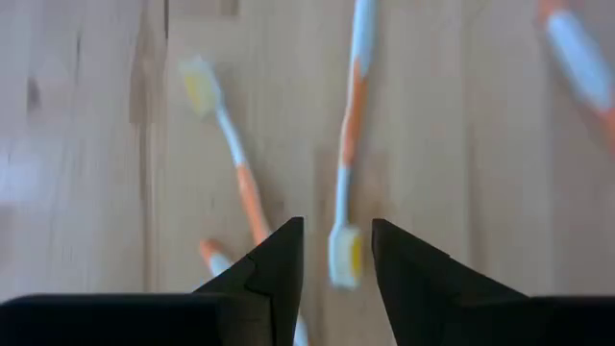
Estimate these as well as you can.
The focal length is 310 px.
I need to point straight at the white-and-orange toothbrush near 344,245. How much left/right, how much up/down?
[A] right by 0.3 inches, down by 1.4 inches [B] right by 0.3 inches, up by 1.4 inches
A
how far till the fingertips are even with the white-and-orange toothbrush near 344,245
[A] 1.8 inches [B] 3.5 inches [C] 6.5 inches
A
